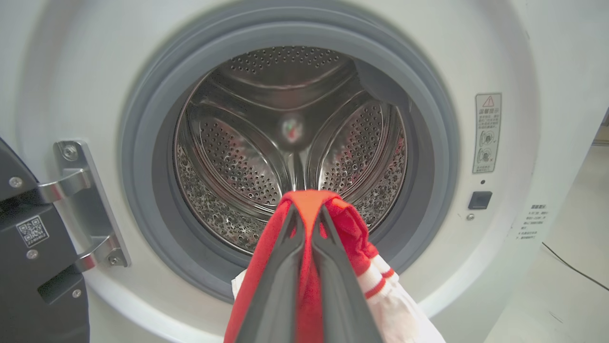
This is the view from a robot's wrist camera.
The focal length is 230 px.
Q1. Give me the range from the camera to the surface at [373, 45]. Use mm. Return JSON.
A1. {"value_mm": 168}

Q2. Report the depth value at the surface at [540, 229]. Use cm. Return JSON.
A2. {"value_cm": 22.0}

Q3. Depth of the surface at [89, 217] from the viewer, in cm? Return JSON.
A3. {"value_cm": 20.9}

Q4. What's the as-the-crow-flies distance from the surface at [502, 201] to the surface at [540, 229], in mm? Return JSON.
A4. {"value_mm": 49}

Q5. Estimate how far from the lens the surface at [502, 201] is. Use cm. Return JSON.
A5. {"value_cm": 22.2}

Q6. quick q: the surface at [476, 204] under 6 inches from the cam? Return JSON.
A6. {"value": false}

